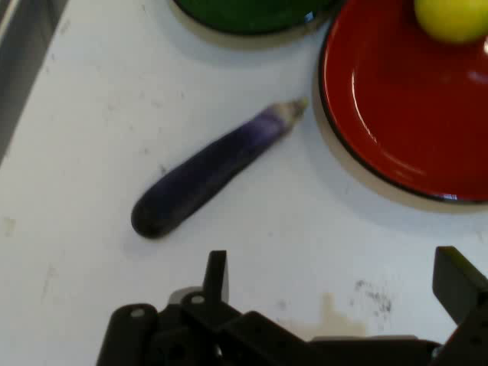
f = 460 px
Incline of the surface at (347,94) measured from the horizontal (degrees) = 38
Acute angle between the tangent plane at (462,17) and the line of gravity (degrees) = 29
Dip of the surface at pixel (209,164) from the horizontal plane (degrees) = 14
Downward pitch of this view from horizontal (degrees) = 72
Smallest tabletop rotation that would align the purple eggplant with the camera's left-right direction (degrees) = 38
